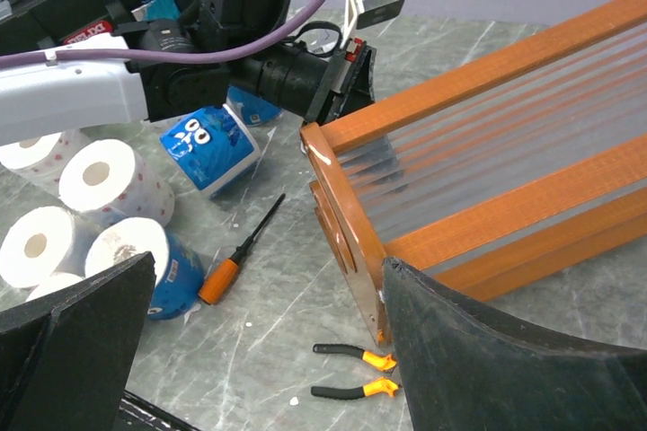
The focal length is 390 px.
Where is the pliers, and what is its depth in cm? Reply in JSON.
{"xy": [383, 363], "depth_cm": 43.2}
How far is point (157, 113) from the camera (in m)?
0.34
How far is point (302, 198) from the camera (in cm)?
55.9
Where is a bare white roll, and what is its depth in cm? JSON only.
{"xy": [112, 189], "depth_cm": 49.4}
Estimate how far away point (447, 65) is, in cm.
59.9
